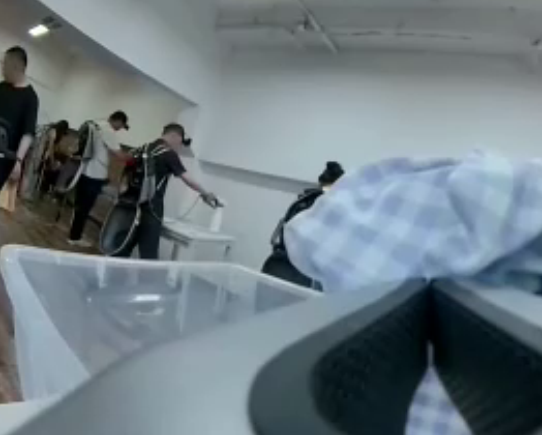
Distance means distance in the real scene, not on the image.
Question: Can you estimate how far pixel (313, 123) is from pixel (230, 54)?
Answer: around 1.79 m

Question: Can you estimate how far pixel (536, 139) is from pixel (377, 21)?
Answer: around 1.92 m

Question: Can you estimate how far pixel (183, 241) is from pixel (181, 102)?
Answer: around 2.20 m

Question: Between pixel (230, 54) and pixel (183, 241), which is further from where the shot was taken?
Answer: pixel (230, 54)

Question: How far is pixel (313, 123) from me, looking through this camera?
Answer: around 3.26 m

Question: From the viewpoint of this shot, is pixel (377, 21) under 5 m away? Yes or no?
Answer: yes

Question: Is it pixel (269, 222) or pixel (536, 139) that's closer to the camera?
Answer: pixel (536, 139)

Question: I'd like the distance from the camera to pixel (181, 102).
Answer: around 4.25 m

